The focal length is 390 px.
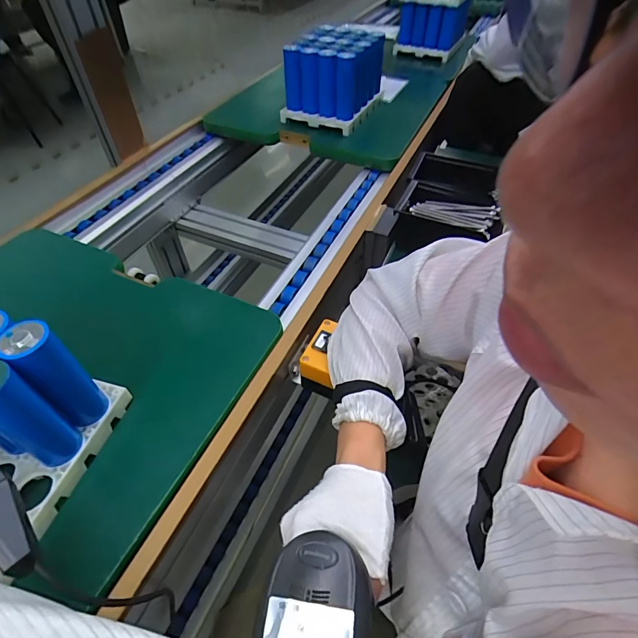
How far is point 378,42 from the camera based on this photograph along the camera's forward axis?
875 mm

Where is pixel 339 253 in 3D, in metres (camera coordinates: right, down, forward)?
(0.035, -0.112, 0.664)

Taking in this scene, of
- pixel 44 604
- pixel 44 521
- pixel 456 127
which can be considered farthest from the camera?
pixel 456 127

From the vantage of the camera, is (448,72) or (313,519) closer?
(313,519)

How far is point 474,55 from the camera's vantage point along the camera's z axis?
2.944ft

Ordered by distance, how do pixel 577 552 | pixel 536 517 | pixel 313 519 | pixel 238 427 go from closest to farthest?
pixel 577 552 → pixel 536 517 → pixel 313 519 → pixel 238 427

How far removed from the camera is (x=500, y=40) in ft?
2.72

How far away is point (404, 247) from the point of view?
70.8 cm

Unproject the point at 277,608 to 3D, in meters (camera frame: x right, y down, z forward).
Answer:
(-0.025, 0.171, 0.230)

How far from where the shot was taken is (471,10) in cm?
106.2

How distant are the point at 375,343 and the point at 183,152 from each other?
2.437 feet

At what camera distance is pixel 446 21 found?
108.5 centimetres

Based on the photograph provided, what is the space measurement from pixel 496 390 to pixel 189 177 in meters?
0.84

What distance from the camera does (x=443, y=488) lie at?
0.33 m

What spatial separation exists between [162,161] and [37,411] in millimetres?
716

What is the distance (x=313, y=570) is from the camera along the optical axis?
0.24 m

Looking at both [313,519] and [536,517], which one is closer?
[536,517]

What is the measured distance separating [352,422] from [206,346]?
0.28 metres

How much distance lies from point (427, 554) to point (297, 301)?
1.234 ft

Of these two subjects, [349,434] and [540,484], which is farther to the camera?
[349,434]

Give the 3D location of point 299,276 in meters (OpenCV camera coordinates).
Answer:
(-0.032, -0.072, 0.655)

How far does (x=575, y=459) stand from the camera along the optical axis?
19.9 centimetres

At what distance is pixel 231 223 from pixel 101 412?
0.59 metres
